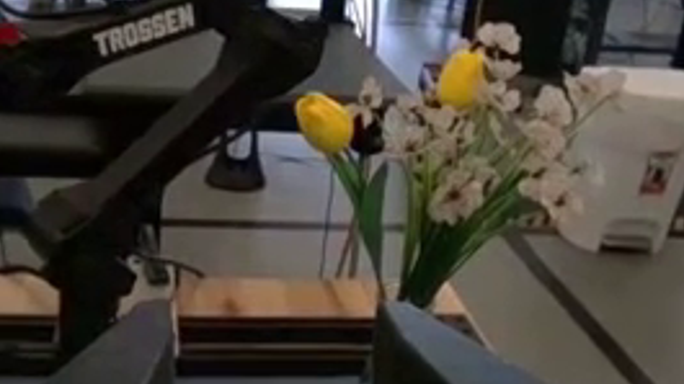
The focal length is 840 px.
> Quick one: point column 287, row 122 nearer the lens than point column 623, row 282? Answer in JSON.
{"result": true}
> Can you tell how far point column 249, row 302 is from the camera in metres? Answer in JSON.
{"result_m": 0.88}
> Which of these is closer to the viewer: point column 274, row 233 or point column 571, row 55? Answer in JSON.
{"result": "point column 274, row 233"}
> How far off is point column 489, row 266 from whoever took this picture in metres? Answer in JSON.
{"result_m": 2.95}
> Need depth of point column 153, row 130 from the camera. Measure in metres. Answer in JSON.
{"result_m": 0.74}
